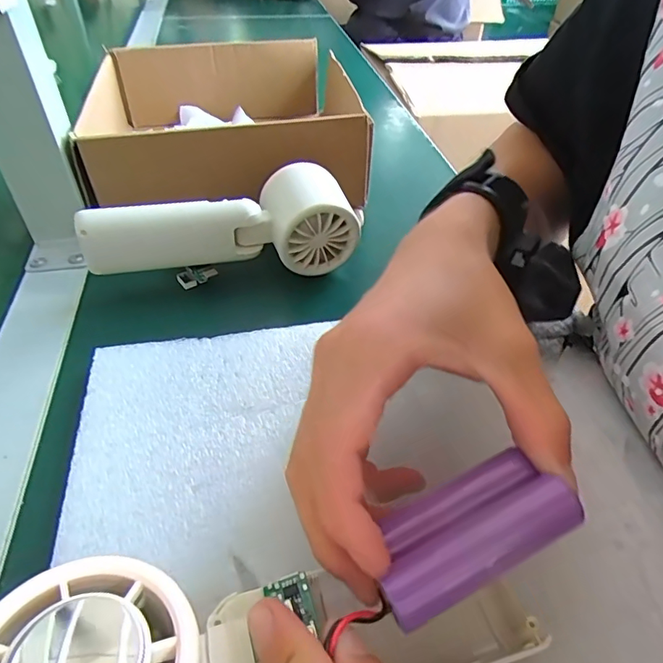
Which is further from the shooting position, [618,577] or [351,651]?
[618,577]

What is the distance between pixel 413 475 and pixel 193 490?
0.09m

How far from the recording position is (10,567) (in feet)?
0.64

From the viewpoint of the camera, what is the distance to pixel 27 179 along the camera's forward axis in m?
0.32

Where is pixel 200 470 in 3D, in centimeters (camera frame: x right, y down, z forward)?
(-5.8, 6.1, 21.8)

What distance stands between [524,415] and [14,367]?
0.26 meters

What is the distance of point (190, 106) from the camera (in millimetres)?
482

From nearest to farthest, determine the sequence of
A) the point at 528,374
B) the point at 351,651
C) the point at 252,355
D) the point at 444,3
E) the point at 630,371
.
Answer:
1. the point at 351,651
2. the point at 528,374
3. the point at 630,371
4. the point at 252,355
5. the point at 444,3

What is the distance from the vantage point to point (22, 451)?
23.5 cm

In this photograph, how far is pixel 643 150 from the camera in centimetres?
20.1

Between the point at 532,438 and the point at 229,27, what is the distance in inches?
38.72

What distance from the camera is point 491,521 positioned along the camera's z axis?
0.505ft

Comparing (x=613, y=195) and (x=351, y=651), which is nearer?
(x=351, y=651)

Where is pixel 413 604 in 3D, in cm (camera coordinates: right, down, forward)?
(2.4, 7.8, 14.2)

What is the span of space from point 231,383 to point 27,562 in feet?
0.36

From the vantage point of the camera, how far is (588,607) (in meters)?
0.17

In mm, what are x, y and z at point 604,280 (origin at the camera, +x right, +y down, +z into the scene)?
(121, -23, 219)

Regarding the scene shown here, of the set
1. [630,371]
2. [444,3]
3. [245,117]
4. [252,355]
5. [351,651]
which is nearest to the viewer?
[351,651]

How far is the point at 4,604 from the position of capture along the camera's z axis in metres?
0.13

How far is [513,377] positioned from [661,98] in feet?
0.43

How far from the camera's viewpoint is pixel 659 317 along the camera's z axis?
0.19 meters

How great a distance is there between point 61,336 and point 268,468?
163 mm

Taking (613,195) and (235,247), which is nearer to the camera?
(613,195)
